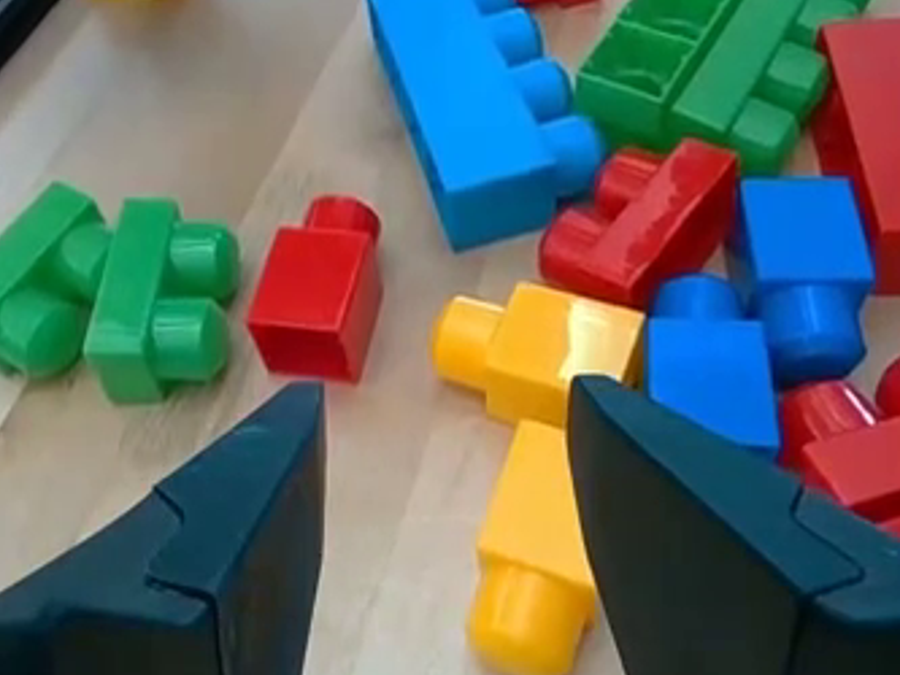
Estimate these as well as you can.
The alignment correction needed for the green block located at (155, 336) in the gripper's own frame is 7.6 cm left and 5.5 cm down.
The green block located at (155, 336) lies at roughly 27.5 cm from the camera.
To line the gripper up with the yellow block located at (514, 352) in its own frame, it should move 3.2 cm right and 4.7 cm down.
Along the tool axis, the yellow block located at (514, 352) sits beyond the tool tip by 12.7 cm.
